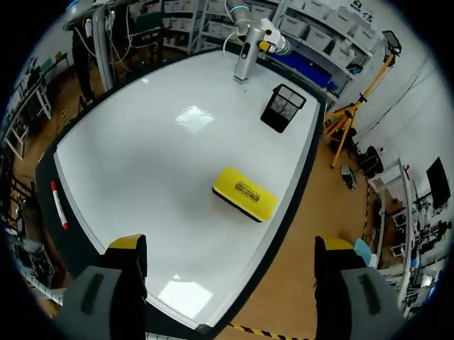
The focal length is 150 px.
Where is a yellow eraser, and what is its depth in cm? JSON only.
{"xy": [232, 185], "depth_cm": 24.8}
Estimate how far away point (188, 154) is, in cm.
28.7
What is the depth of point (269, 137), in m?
0.36
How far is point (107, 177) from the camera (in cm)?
22.4
